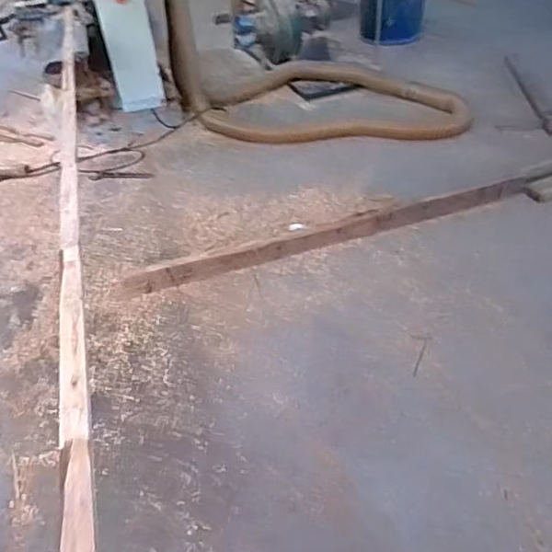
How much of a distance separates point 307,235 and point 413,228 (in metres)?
0.56

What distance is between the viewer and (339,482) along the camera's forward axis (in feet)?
5.07

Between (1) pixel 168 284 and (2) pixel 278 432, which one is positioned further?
(1) pixel 168 284

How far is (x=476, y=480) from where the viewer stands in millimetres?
1528

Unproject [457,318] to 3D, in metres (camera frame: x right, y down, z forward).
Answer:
(0.714, 0.168, 2.043)

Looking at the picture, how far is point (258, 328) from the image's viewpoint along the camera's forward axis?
6.861 ft

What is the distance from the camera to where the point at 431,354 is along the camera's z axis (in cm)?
191.2

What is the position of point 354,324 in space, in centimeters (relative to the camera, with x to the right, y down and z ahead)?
(31.7, 19.5, 209.7)

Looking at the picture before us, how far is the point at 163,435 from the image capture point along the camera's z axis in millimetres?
1691

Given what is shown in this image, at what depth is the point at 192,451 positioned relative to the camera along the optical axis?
1.64 m

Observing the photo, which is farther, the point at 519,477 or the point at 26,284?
the point at 26,284

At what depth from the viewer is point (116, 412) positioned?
1.78m

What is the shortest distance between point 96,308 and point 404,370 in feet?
4.27

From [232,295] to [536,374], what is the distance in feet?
3.95

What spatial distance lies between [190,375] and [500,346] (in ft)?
3.70

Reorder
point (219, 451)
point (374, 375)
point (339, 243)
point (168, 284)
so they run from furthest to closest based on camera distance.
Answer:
point (339, 243) > point (168, 284) > point (374, 375) > point (219, 451)

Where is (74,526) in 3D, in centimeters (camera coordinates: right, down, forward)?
(-24.0, 30.0, 62.2)

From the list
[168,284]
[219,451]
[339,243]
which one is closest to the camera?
[219,451]

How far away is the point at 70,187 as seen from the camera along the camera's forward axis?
1270mm

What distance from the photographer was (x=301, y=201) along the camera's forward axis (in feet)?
9.30

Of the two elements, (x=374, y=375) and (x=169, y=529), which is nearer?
(x=169, y=529)

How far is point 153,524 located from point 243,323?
2.835 feet

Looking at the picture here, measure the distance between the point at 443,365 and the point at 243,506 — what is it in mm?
854
